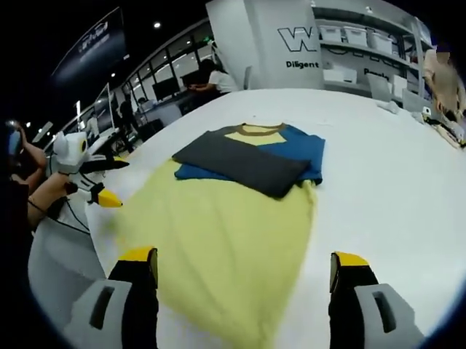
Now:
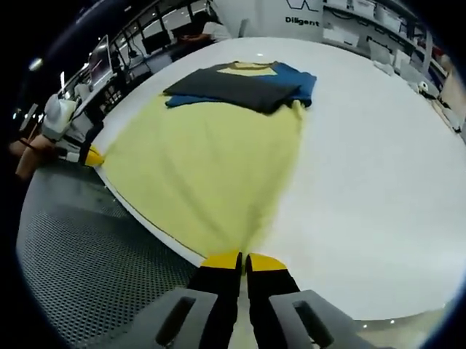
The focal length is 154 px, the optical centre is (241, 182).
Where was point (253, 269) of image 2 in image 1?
on the gripper
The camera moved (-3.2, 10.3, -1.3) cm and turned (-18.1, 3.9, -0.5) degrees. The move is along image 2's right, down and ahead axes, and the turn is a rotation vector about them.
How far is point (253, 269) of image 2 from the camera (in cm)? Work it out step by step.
Match in image 1: it moves with the camera, so can't triangulate
Depth by eye ≈ 8.0 cm
